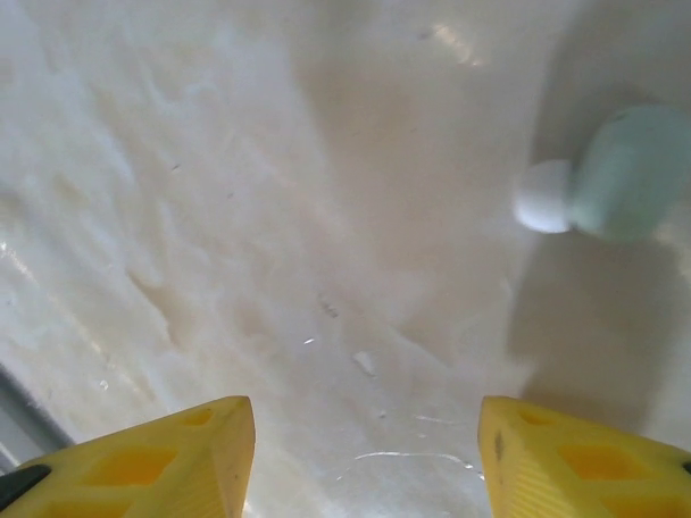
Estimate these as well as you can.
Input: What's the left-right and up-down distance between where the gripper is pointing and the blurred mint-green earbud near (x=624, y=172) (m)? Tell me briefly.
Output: Slide 0.037m to the right and 0.055m up.
